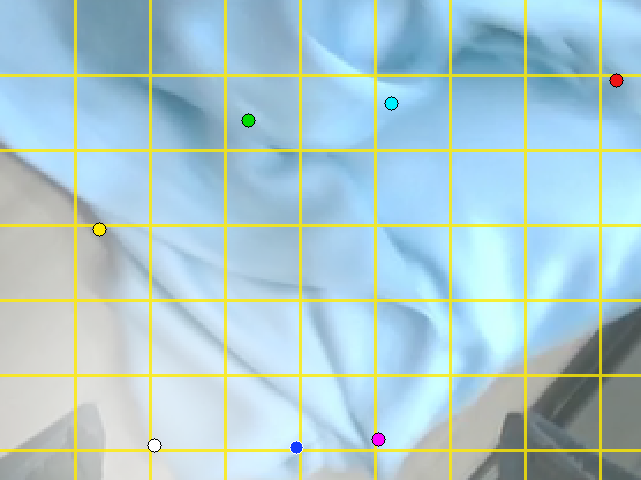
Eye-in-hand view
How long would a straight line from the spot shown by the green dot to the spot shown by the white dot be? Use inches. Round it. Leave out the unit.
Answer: 5
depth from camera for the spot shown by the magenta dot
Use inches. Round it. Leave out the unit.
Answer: 11
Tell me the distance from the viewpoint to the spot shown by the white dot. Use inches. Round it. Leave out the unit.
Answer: 12
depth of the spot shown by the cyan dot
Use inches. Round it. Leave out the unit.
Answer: 9
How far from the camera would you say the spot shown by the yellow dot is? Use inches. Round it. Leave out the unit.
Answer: 11
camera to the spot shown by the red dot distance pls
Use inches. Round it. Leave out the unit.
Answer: 12
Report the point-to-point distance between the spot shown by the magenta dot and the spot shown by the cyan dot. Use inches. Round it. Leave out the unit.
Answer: 4
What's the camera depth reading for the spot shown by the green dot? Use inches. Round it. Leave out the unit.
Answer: 9
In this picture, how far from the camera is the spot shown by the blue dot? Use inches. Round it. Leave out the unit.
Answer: 11
